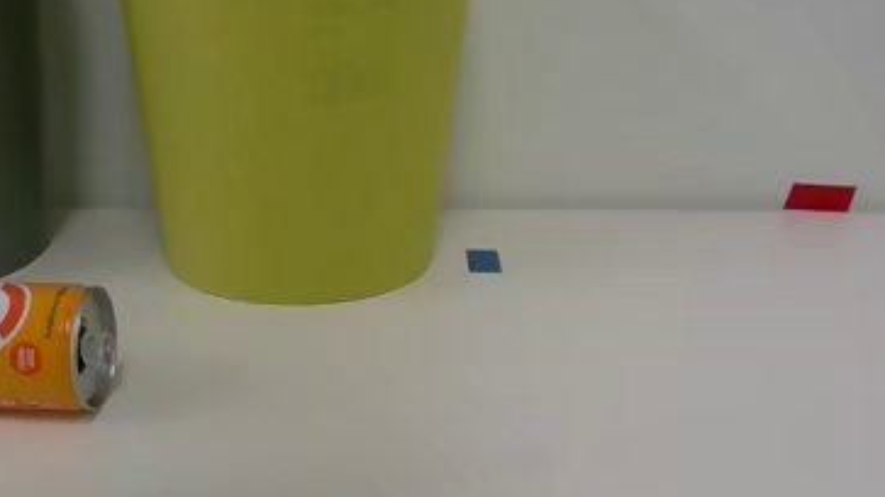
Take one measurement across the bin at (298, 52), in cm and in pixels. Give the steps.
Real span ~ 17.1 cm
Edges: (132, 57), (462, 57)
Span in the image = 462 - 132 = 330 px
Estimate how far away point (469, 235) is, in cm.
60.8
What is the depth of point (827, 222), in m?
0.629
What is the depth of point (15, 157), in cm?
53.9
